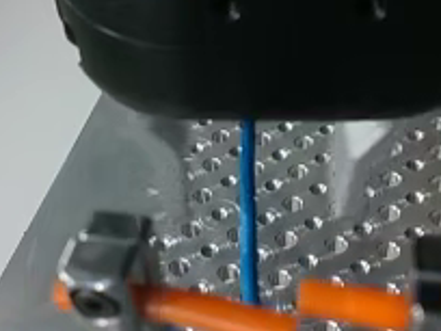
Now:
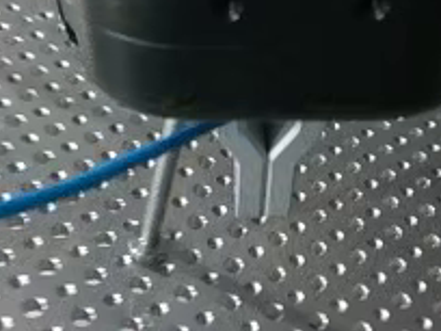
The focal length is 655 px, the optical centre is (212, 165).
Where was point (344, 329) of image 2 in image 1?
out of view
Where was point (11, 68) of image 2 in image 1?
out of view
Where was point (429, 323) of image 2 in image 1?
out of view
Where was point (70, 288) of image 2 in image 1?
out of view
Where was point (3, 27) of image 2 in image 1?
out of view
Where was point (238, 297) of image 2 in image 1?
out of view
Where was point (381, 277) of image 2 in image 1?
out of view
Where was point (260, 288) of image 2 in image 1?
out of view
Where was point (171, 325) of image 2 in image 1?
out of view
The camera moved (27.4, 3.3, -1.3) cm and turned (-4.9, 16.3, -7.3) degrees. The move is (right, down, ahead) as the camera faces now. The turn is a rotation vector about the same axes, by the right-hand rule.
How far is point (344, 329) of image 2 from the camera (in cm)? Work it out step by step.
In image 1: out of view, so can't triangulate
Depth by eye ≈ 29.1 cm
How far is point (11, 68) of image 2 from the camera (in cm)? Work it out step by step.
In image 1: out of view, so can't triangulate
Depth by eye ≈ 36.2 cm
